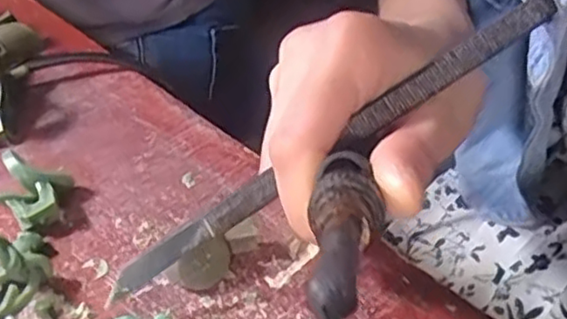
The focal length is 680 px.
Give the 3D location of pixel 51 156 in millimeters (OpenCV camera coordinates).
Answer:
(-98, -1, 282)

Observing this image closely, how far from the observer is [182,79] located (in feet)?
2.186

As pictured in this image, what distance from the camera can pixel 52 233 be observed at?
0.247 m

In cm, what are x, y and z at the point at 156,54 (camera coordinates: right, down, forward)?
(-12.1, -10.0, 64.2)

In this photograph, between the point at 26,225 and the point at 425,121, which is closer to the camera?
the point at 425,121

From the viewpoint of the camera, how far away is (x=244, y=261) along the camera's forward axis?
231 millimetres

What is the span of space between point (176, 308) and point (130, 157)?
81mm

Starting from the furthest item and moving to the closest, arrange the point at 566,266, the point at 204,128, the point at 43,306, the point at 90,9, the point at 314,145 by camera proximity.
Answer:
the point at 90,9 → the point at 566,266 → the point at 204,128 → the point at 43,306 → the point at 314,145

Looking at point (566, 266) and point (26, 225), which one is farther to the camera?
point (566, 266)

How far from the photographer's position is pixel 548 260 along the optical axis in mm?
359

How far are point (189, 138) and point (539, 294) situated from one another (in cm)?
20.8

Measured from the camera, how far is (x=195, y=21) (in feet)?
2.133

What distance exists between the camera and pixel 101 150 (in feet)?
0.933

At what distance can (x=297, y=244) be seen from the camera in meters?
0.237

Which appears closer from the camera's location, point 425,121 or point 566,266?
point 425,121

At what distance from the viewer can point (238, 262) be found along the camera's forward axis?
0.231 m

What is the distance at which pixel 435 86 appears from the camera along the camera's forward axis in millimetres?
216

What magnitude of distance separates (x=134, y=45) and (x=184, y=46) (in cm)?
5.1

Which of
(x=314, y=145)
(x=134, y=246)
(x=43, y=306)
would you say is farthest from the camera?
(x=134, y=246)

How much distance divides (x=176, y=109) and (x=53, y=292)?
0.106 meters

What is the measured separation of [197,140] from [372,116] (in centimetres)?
9.6

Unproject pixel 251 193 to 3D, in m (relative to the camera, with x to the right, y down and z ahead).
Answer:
(-0.010, 0.011, 0.210)

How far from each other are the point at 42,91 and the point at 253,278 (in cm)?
15.8
